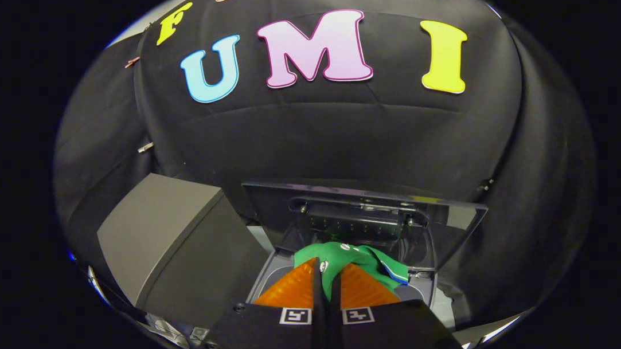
1. the depth at the spot at pixel 302,100? Spell it out.
Five hundred ninety-four millimetres
2. what is the distance from camera to the spot at pixel 355,76 minus the distance to the open washing machine at pixel 421,294
Spell it out.
Two hundred twenty-seven millimetres
3. Tell me the distance from the camera to the raised lid at pixel 369,208. Spell it out.
Two hundred forty-five millimetres
4. The spot at pixel 367,134 is how far from the camera? Spell it out.
Six hundred ten millimetres
5. Depth of the spot at pixel 356,167 from the viewer? Spell it out.
Seven hundred four millimetres
6. Straight-line distance, the open washing machine at pixel 421,294 to the raised lid at pixel 369,208? Spell it out.
Three hundred nine millimetres
